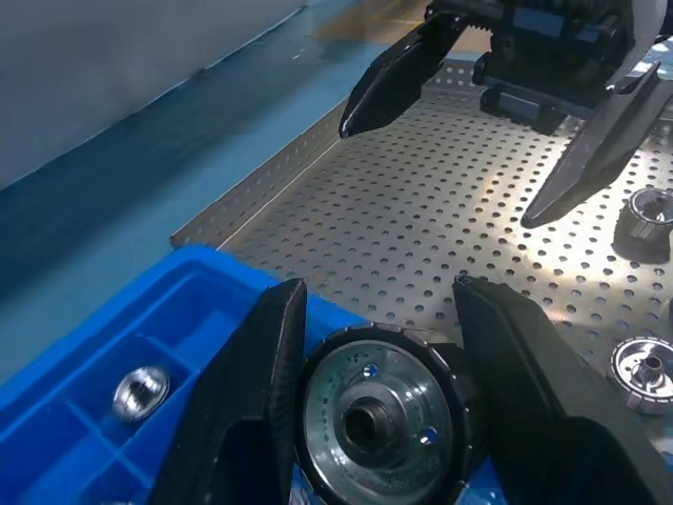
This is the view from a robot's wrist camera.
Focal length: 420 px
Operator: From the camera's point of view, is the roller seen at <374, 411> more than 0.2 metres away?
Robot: Nope.
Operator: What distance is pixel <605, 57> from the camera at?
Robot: It's 0.153 metres away.
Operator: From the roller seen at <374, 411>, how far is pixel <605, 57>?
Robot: roughly 0.160 metres
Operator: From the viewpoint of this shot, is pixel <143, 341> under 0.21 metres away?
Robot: Nope.
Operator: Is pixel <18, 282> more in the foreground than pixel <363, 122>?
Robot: Nope.
